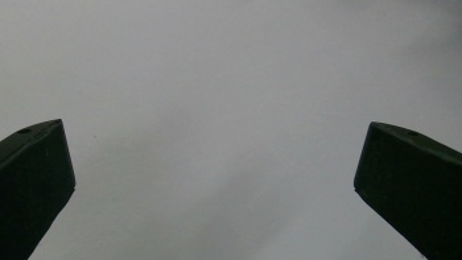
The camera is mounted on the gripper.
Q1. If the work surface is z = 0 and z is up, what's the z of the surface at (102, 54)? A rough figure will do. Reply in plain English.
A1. The surface at (102, 54) is 0 millimetres above the work surface.

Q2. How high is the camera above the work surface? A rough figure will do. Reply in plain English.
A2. The lens's height over the work surface is 165 millimetres.

